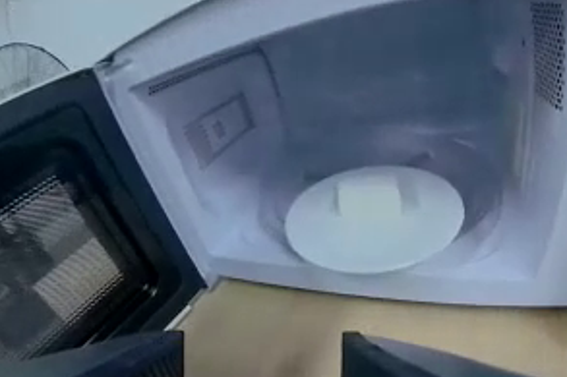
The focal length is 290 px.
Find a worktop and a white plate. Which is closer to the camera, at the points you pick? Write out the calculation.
Worktop: at (471, 345), depth ≈ 17.6 cm
White plate: at (376, 221), depth ≈ 23.6 cm
Depths: 17.6 < 23.6
Closer: worktop
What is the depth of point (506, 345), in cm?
16.3
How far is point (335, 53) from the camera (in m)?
0.37
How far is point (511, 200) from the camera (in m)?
0.21
